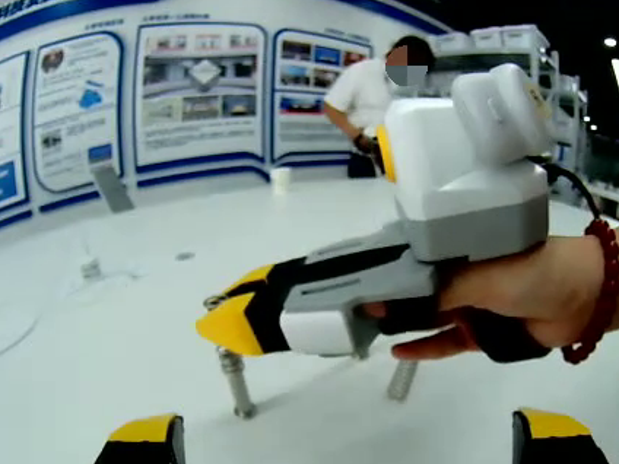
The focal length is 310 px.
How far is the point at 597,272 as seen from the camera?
3.46 inches

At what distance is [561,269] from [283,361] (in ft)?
0.74

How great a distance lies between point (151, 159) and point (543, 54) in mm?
2943

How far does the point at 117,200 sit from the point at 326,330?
4.489 feet

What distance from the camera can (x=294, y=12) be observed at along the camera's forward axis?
6.771 ft

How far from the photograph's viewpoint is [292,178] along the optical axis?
2517mm

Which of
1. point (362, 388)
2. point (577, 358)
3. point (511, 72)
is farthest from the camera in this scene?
point (362, 388)

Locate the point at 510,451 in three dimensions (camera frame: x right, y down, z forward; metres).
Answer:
(0.132, 0.144, 0.135)

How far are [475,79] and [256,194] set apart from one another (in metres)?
0.98

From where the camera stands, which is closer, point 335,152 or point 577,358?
point 577,358

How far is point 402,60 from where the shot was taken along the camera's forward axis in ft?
4.40

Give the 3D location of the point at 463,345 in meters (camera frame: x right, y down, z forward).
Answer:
(0.084, 0.061, 0.146)

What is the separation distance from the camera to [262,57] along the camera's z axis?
2078 mm

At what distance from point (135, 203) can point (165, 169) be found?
31.3cm

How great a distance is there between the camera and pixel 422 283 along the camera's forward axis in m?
0.10

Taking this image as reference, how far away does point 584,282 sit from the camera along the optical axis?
89 millimetres

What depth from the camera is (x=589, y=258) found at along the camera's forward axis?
0.299ft

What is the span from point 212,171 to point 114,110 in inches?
34.48

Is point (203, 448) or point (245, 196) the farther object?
point (245, 196)

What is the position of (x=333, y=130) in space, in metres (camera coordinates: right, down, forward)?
(0.192, -0.883, 2.584)

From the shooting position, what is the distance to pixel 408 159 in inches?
4.07

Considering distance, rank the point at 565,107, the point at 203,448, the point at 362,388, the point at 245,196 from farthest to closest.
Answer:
the point at 565,107, the point at 245,196, the point at 362,388, the point at 203,448

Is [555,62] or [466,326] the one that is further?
[555,62]
